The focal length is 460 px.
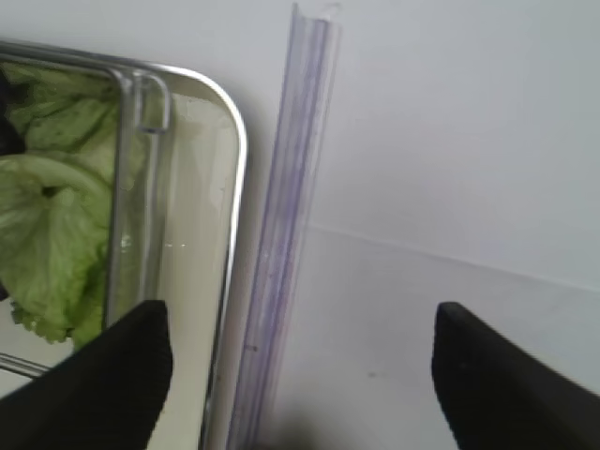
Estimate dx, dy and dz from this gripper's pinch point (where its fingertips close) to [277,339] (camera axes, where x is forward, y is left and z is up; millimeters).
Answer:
(113, 12, -33)

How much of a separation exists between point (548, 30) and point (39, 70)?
21.1cm

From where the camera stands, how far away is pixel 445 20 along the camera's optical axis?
19.3 cm

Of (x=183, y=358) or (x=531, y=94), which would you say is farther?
(x=183, y=358)

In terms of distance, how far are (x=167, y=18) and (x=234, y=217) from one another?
96 mm

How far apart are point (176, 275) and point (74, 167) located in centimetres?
7.1

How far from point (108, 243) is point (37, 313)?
5.6 cm

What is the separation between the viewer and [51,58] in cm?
19.2

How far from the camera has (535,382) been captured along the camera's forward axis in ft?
0.26

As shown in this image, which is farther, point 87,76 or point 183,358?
point 183,358

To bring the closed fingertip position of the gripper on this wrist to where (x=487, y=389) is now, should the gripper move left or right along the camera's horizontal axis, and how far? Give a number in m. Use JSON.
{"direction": "right", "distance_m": 0.036}

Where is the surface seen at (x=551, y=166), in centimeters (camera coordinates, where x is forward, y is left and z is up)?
(19.7, -10.6, 1.9)

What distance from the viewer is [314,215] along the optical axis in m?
0.22

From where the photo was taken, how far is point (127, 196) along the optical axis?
189 millimetres

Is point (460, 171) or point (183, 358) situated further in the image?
point (183, 358)

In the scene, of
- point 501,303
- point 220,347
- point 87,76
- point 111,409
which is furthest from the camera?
point 220,347

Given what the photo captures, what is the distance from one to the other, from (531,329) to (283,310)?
4.55 inches

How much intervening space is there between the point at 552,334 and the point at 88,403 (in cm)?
20.1

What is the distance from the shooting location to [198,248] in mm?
229

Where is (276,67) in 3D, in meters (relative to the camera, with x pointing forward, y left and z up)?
(0.207, 0.012, 0.065)

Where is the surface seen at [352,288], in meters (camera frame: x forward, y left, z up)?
(0.221, -0.024, -0.037)

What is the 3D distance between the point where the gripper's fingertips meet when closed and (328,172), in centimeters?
10.7

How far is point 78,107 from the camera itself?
199mm

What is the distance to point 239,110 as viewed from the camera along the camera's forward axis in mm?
213

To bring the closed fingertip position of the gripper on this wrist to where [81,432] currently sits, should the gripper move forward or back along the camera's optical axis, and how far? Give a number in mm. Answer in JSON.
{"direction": "back", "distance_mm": 44}

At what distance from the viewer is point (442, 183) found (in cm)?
20.5

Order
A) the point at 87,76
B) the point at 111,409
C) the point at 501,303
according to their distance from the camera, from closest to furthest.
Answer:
the point at 111,409 → the point at 87,76 → the point at 501,303
